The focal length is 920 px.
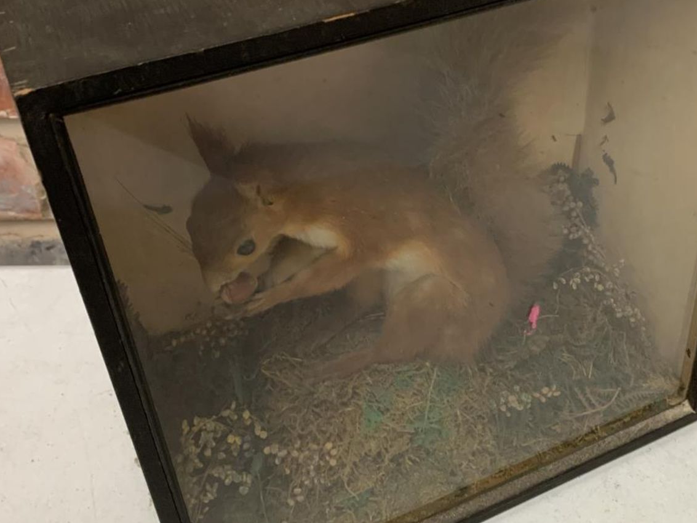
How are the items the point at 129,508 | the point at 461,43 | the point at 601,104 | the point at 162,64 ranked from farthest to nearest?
the point at 129,508 → the point at 601,104 → the point at 461,43 → the point at 162,64

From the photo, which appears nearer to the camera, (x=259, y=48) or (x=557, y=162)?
(x=259, y=48)

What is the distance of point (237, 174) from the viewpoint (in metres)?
0.46

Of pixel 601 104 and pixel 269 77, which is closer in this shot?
pixel 269 77

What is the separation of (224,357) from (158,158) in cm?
13

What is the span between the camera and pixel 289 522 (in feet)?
1.97

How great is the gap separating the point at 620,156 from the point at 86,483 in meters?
0.45

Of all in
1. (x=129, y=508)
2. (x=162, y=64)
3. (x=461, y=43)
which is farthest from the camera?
(x=129, y=508)

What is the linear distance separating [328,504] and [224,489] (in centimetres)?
8

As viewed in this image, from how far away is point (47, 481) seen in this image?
704 millimetres

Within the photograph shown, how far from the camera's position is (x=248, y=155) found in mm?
461

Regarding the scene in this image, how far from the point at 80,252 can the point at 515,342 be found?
32 cm

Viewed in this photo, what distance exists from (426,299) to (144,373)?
0.60ft

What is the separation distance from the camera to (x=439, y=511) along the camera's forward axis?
0.64 meters

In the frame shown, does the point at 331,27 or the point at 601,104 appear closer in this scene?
the point at 331,27

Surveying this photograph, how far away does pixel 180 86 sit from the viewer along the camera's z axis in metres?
0.39

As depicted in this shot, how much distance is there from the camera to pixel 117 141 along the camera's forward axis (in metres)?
0.41

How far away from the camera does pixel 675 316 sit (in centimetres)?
67

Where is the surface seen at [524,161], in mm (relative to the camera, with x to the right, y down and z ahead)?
(108, -61, 558)

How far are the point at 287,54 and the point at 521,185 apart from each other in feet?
0.71

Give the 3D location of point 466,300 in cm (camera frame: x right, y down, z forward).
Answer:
(8, 3, 59)

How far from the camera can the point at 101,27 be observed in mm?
409

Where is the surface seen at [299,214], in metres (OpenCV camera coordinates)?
(-0.03, -0.03, 0.50)
